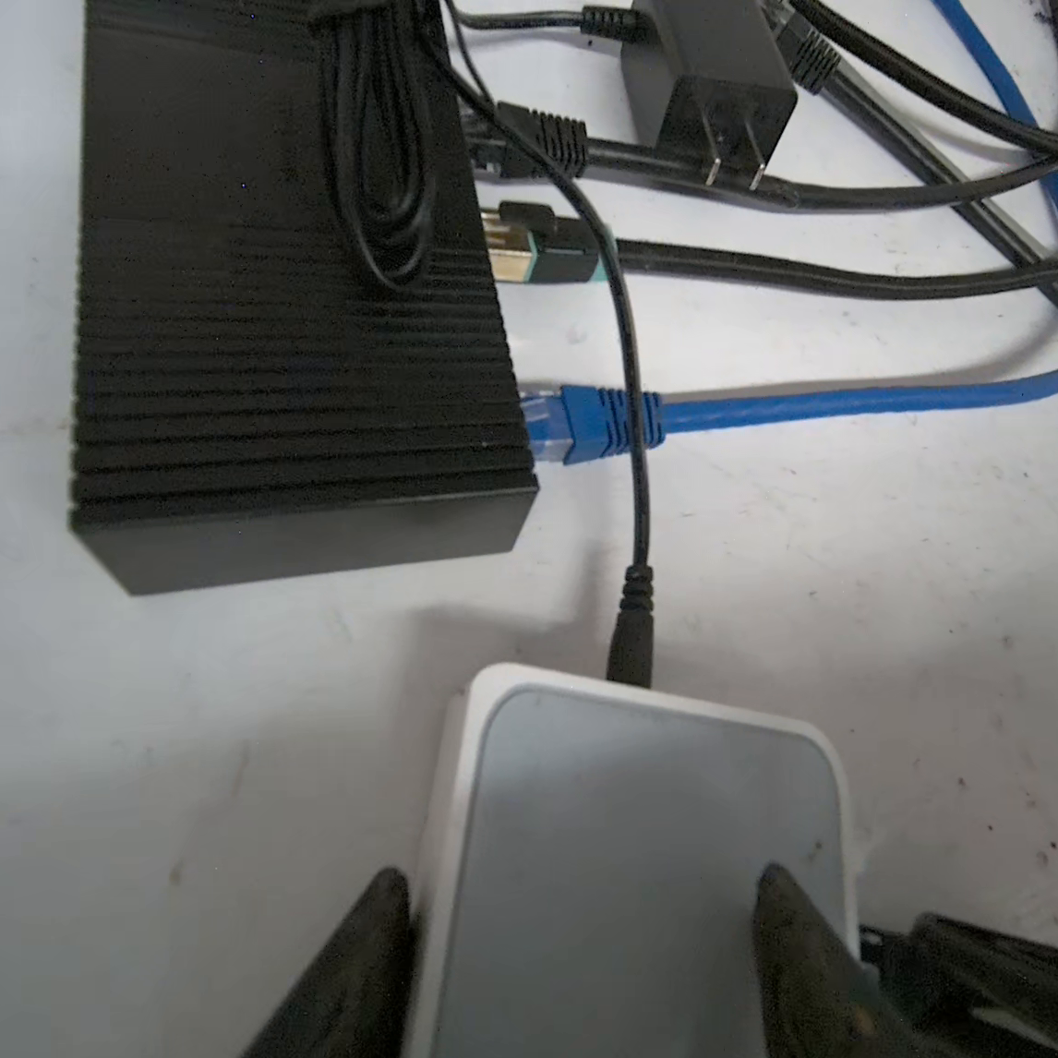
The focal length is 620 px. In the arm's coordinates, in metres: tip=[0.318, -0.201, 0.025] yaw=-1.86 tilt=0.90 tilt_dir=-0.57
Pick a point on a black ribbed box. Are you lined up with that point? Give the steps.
Black ribbed box: pixel (302, 432)
Where the gripper would land if lowered vertically: (573, 901)
Offset right in the image ≈ -0.046 m
Offset up in the image ≈ 0.061 m
Image right, in the arm's axes = (cos(yaw), sin(yaw)) = (cos(-1.86), sin(-1.86)) = (-0.285, -0.958)
Image up, in the arm's axes = (-sin(yaw), cos(yaw)) = (0.958, -0.285)
Move = offset right × image right + offset up × image up = -0.046 × (-0.285, -0.958) + 0.061 × (0.958, -0.285) = (0.072, 0.027) m
New position = tip + move = (0.318, -0.201) + (0.072, 0.027) = (0.390, -0.174) m
Length of the move = √(0.072² + 0.027²) = 0.077 m
Lined up (within 0.02 m)? 0.077 ≥ 0.02, so no
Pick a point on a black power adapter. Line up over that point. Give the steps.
Black power adapter: pixel (708, 78)
Where the gripper would land if lowered vertically: (573, 901)
Offset right in the image ≈ 0.031 m
Offset up in the image ≈ 0.170 m
Image right, in the arm's axes = (cos(yaw), sin(yaw)) = (cos(-1.86), sin(-1.86)) = (-0.285, -0.958)
Image up, in the arm's axes = (-sin(yaw), cos(yaw)) = (0.958, -0.285)
Move = offset right × image right + offset up × image up = 0.031 × (-0.285, -0.958) + 0.170 × (0.958, -0.285) = (0.154, -0.078) m
New position = tip + move = (0.318, -0.201) + (0.154, -0.078) = (0.472, -0.279) m
Length of the move = √(0.154² + (-0.078)²) = 0.173 m
Lined up before moving (within 0.02 m)? 0.173 ≥ 0.02, so no
